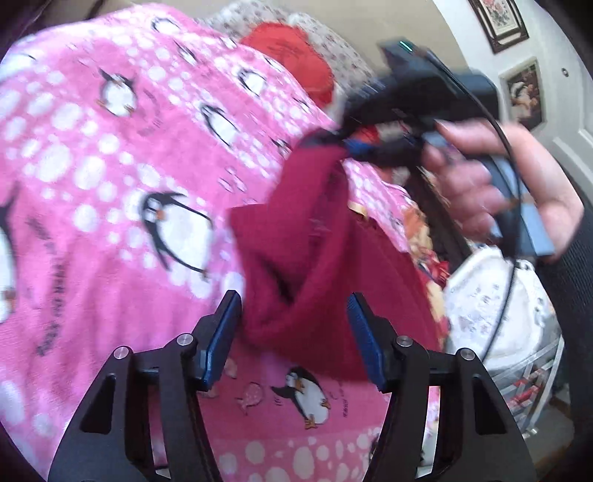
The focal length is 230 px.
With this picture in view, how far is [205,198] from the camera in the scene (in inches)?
5.68

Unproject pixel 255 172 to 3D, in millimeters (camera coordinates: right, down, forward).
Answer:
(-37, -67, 209)

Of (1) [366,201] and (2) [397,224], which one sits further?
(2) [397,224]

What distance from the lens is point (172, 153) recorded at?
0.441 ft

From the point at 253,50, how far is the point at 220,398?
19.21 inches

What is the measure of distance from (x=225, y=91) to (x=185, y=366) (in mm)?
284

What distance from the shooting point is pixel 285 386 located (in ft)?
0.396

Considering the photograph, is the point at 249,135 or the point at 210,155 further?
the point at 249,135

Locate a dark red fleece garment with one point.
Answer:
(296, 259)

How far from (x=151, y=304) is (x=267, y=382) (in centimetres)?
7.7

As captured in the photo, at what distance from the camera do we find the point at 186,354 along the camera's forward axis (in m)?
0.066

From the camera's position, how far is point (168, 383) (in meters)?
0.051

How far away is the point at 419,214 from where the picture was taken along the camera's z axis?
2.335ft

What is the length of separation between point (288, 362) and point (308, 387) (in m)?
0.024

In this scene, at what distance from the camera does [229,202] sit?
163 millimetres

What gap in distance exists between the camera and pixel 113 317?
69 millimetres

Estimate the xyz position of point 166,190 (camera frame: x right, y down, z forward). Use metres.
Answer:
(-0.077, -0.031, 0.120)

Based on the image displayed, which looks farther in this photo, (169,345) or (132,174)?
(132,174)
